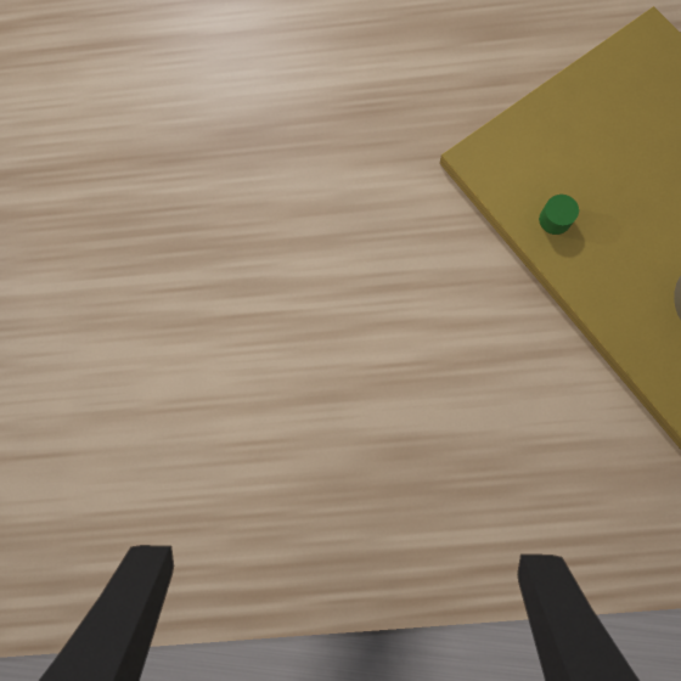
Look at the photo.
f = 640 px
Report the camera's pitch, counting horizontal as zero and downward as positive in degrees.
77 deg.

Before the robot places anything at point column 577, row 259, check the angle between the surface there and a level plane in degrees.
0 deg.

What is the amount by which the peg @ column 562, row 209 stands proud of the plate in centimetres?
1 cm.

